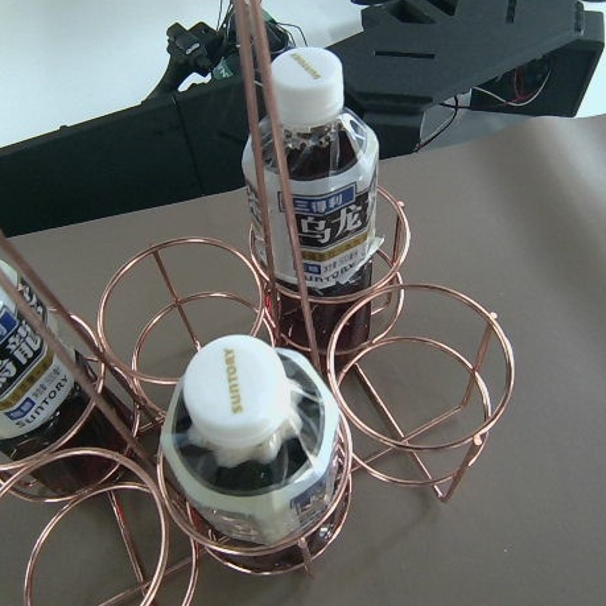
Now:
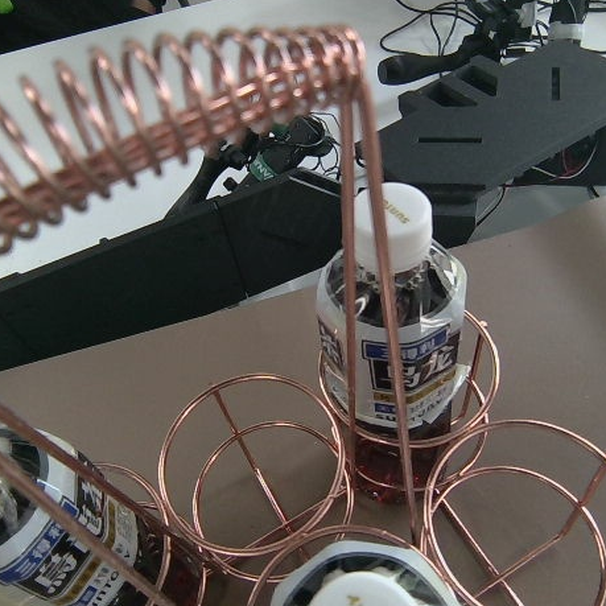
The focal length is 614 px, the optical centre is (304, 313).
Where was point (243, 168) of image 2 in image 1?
[208, 74]
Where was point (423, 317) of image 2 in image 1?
[331, 173]
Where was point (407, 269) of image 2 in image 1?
[318, 126]
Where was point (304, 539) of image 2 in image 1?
hidden
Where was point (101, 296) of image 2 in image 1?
[59, 183]
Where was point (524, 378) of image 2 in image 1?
[448, 274]
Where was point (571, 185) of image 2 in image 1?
[522, 114]
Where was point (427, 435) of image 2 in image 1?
[338, 294]
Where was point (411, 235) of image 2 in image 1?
[319, 91]
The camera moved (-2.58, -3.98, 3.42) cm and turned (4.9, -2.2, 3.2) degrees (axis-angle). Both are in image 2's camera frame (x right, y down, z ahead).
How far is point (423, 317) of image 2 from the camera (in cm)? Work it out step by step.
In image 1: (331, 173)
Lens distortion: small
Corrected for the turn = (331, 173) rotated by (-4.9, 2.2, -3.2) degrees = (348, 225)
Shift in y = 225 − 317 = -92 px
Pixels from centre = 225 − 313 = -88 px
Depth = (focal length × move down − pixels from centre × move ahead) / shift = (614 × (-3.98) − (-88) × 3.42) / (-92) = (-2443.72 − (-300.96)) / (-92) = -2142.76 / (-92) = 23.3 cm
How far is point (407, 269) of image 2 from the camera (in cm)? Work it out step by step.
In image 1: (318, 126)
Lens distortion: small
Corrected for the turn = (318, 126) rotated by (-4.9, 2.2, -3.2) degrees = (332, 181)
Shift in y = 181 − 269 = -88 px
Pixels from centre = 181 − 313 = -132 px
Depth = (focal length × move down − pixels from centre × move ahead) / shift = (614 × (-3.98) − (-132) × 3.42) / (-88) = (-2443.72 − (-451.44)) / (-88) = -1992.28 / (-88) = 22.6 cm
